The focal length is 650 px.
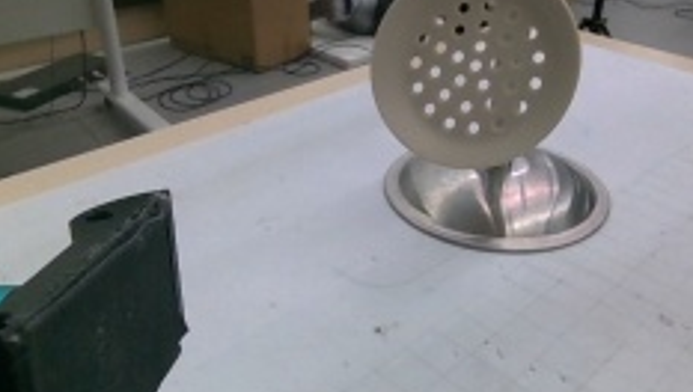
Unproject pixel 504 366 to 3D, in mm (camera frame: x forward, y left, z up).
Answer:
(294, -73, -79)

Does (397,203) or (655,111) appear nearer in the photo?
(397,203)

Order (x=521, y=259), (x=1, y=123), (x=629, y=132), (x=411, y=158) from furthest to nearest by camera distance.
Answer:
(x=1, y=123) → (x=629, y=132) → (x=411, y=158) → (x=521, y=259)

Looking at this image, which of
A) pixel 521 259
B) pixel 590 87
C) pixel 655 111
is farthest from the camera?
pixel 590 87

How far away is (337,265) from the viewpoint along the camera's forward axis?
361 mm

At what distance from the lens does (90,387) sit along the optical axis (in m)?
0.073

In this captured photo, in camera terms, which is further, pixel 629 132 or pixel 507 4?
pixel 629 132

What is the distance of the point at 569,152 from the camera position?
474 mm

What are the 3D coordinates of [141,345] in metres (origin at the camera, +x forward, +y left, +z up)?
(0.085, 0.026, -0.019)

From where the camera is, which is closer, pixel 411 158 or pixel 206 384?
pixel 206 384

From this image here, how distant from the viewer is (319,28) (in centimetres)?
269.8

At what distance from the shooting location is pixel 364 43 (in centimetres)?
257.7

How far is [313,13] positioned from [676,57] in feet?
6.952

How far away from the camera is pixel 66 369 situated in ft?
0.226

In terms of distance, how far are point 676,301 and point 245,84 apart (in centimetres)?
207.5

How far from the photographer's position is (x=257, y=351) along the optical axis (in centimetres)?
30.6

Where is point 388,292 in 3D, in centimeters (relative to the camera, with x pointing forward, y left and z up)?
(34.1, -2.3, -5.1)

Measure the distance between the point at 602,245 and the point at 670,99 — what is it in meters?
0.266

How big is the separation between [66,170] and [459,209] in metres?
0.273

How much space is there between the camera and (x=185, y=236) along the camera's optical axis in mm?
388

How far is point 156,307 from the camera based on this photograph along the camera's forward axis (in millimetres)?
88

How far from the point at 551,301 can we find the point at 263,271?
0.156 metres

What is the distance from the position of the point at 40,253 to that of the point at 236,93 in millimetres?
1891
